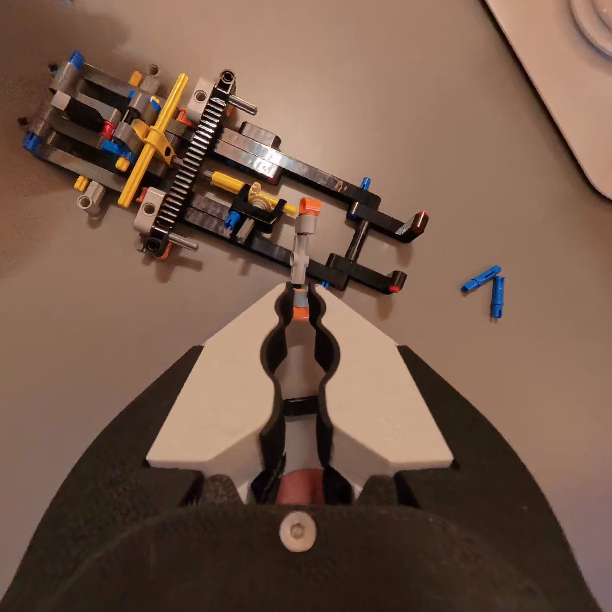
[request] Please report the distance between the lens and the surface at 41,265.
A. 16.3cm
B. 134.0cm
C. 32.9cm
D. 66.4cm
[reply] A.
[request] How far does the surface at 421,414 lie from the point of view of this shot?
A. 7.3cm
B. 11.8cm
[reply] A.
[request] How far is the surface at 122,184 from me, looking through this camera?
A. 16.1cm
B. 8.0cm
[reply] A.
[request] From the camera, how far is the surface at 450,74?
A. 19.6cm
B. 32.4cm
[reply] A.
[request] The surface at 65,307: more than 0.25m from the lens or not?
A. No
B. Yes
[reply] A.
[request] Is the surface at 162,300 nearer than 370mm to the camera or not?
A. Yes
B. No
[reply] A.
